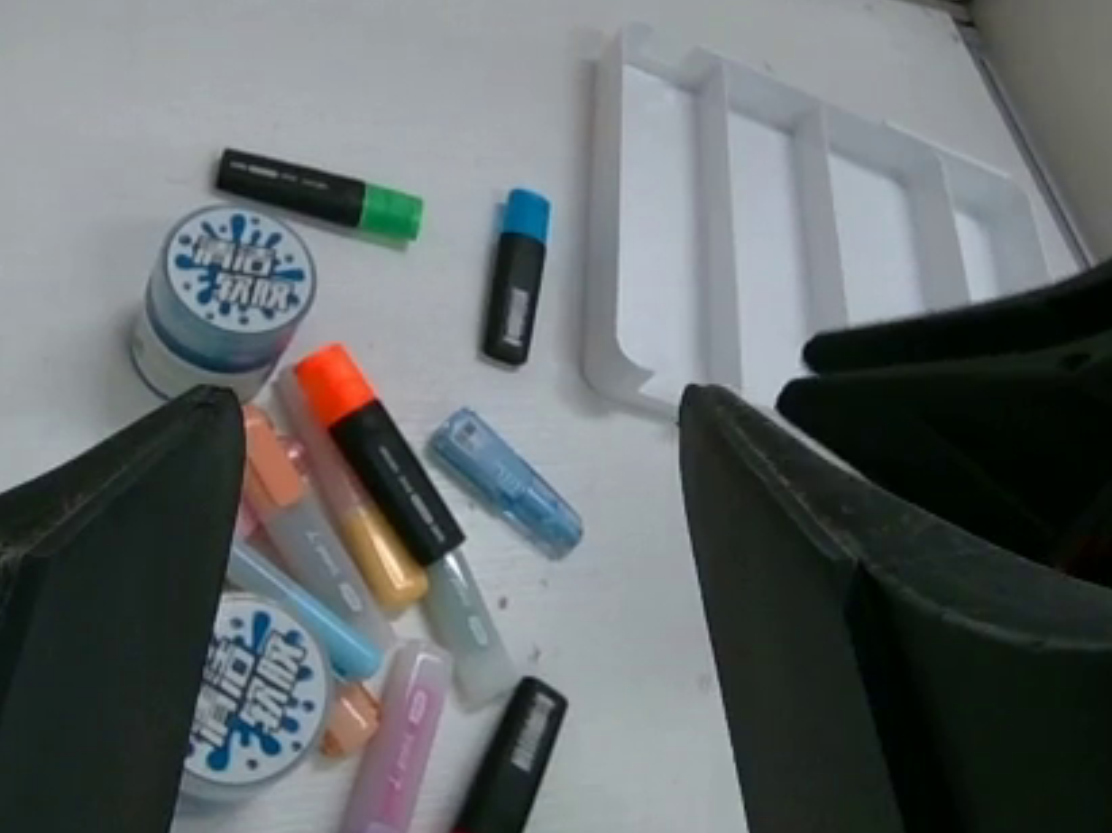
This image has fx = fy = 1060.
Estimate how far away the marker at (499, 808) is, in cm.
42.1
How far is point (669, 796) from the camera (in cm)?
46.0
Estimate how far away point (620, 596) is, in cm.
50.2
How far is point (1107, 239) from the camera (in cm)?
89.3
